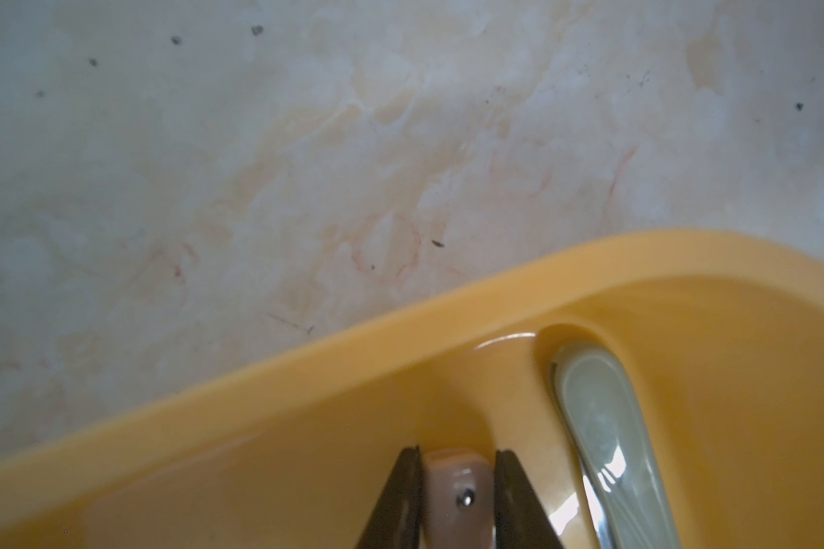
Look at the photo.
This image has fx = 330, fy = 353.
Operator: Would you say the grey-green folded knife seen at (607, 439) is left or right of the gripper?
Robot: Right
Operator: How far off is the pink folded fruit knife seen at (457, 478) from whoever took this picture in cm?
Robot: 7.8 cm
Operator: Going by the picture from the wrist, should the gripper shift up or shift down to point at the grey-green folded knife seen at (607, 439)?
Robot: Up
